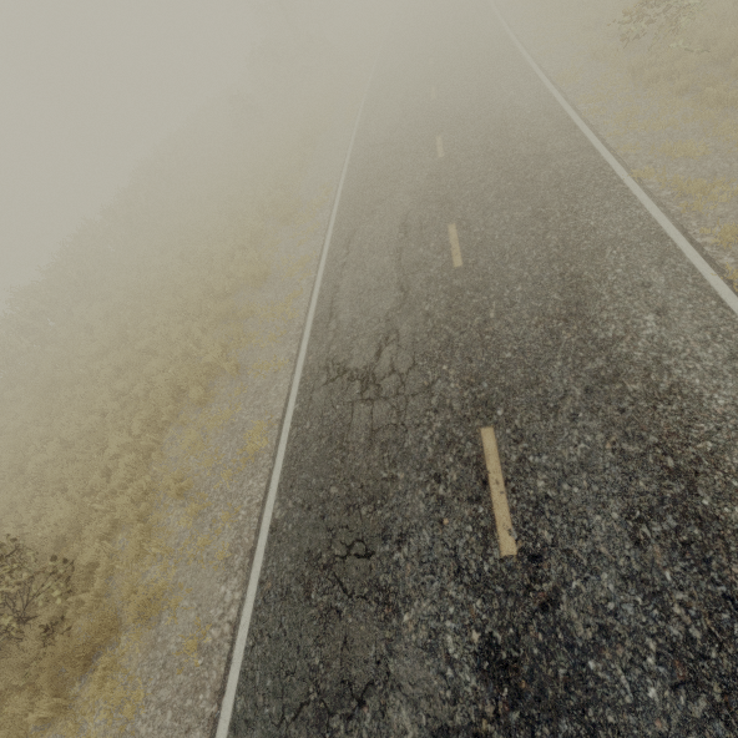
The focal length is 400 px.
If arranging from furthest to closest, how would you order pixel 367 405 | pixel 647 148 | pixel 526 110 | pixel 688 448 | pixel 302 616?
pixel 526 110 → pixel 647 148 → pixel 367 405 → pixel 302 616 → pixel 688 448

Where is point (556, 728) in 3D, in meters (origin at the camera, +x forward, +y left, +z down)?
(3.56, -1.69, 3.25)

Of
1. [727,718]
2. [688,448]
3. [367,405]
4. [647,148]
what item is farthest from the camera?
[647,148]

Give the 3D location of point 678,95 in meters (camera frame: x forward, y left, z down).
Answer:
(10.08, -7.60, -6.71)

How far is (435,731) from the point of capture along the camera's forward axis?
385 centimetres

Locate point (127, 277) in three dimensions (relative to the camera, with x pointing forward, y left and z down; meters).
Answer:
(17.14, 10.43, -3.94)

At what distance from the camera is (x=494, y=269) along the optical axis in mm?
8043

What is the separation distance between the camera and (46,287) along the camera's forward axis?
56.1 feet

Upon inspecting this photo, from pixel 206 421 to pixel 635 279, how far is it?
869 cm

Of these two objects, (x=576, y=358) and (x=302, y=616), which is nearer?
(x=302, y=616)

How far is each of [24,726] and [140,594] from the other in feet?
8.27

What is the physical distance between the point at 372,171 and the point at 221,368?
28.9 feet

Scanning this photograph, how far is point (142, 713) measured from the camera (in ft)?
17.3

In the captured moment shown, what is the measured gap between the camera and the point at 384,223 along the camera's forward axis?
11.1 metres

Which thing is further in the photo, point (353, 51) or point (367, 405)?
point (353, 51)

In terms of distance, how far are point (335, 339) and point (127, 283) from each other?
12925mm

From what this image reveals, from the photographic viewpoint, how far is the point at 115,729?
5265 mm

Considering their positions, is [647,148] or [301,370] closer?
[301,370]

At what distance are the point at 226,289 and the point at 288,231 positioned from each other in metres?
3.39

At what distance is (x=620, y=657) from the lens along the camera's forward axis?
12.2 feet

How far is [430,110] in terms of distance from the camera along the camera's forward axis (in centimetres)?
1559

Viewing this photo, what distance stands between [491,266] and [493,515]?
16.8 ft

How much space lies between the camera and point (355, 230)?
459 inches
